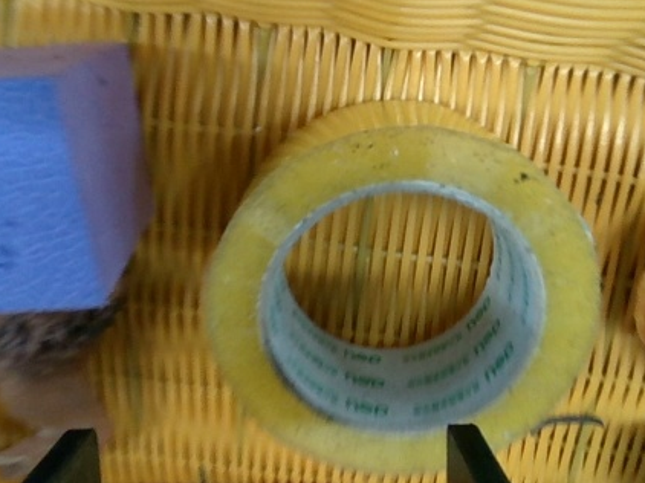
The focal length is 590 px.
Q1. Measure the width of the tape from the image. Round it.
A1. about 4 inches

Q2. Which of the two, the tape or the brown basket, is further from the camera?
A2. the tape

